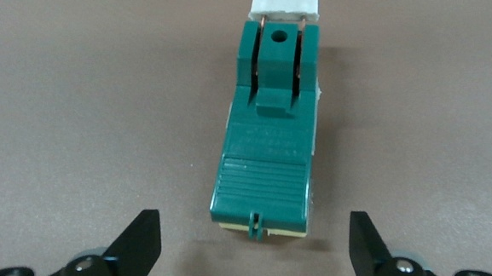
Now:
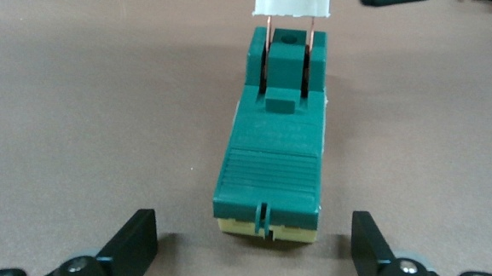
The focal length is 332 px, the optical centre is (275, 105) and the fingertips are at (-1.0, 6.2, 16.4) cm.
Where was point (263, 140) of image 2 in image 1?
[254, 147]
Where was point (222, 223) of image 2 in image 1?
[220, 223]
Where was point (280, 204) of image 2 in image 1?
[271, 214]
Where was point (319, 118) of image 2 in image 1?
[309, 122]
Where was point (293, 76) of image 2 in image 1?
[284, 76]
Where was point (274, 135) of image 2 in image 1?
[266, 143]
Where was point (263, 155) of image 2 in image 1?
[255, 164]
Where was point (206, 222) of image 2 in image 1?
[207, 218]
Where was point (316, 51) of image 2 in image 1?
[307, 50]
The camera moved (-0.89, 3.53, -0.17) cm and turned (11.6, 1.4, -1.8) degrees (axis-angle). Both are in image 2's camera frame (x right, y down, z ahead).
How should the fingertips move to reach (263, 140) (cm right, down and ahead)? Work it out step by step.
In image 1: (254, 147)
Lens distortion: small
Corrected for the turn = (254, 147) rotated by (-11.6, -1.4, 1.8) degrees = (242, 217)
Disparity in y = 217 − 140 = 77 px
Pixels from centre = 217 − 105 = 112 px
Depth = (focal length × move down − pixels from centre × move ahead) / disparity = (332 × 3.53 − 112 × (-0.17)) / 77 = (1171.96 − (-19.04)) / 77 = 1191 / 77 = 15.5 cm
Right of the camera = (x − centre x) × depth / focal length = (263 − 275) × 15.5 / 332 = -0.6 cm
Down from the camera = (y − centre y) × depth / focal length = (140 − 105) × 15.5 / 332 = 1.6 cm
From the fingertips = (right, down, depth) − fingertips = (-0.6, 1.6, 15.5) − (-1.0, 6.2, 16.4) = (0.4, -4.6, -0.9) cm
Between the fingers? no
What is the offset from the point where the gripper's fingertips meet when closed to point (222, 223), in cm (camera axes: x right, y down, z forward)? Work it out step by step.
In image 1: (220, 223)
Lens distortion: small
Corrected for the turn = (220, 223) rotated by (-11.6, -1.4, 1.8) degrees = (200, 304)
Disparity in y = 304 − 223 = 81 px
Pixels from centre = 304 − 105 = 199 px
Depth = (focal length × move down − pixels from centre × move ahead) / disparity = (332 × 3.53 − 199 × (-0.17)) / 81 = (1171.96 − (-33.83)) / 81 = 1205.79 / 81 = 14.9 cm
Right of the camera = (x − centre x) × depth / focal length = (222 − 275) × 14.9 / 332 = -2.4 cm
Down from the camera = (y − centre y) × depth / focal length = (223 − 105) × 14.9 / 332 = 5.3 cm
From the fingertips = (right, down, depth) − fingertips = (-2.4, 5.3, 14.9) − (-1.0, 6.2, 16.4) = (-1.4, -0.9, -1.5) cm
Between the fingers? maybe
